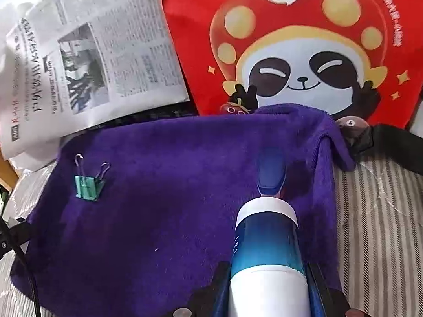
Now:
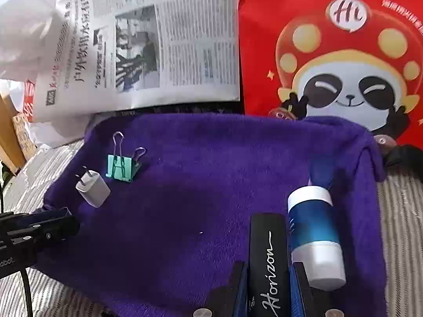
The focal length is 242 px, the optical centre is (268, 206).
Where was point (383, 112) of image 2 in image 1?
[346, 91]
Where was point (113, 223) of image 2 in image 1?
[85, 244]
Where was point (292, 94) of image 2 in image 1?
[238, 86]
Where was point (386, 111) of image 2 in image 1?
[349, 89]
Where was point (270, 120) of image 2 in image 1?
[220, 117]
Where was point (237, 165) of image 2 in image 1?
[191, 170]
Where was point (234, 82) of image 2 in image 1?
[179, 83]
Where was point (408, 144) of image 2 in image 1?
[382, 123]
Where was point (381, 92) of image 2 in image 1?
[338, 68]
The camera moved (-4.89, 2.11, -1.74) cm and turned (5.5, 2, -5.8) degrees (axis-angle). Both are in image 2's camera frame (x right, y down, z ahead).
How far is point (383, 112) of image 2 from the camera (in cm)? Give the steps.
Same point in image 1: (346, 91)
Lens distortion: too large to triangulate
Depth by eye ≈ 21.8 cm
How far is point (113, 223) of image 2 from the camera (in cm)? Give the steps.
Same point in image 1: (85, 244)
Lens distortion: too large to triangulate
Depth by eye ≈ 20.3 cm
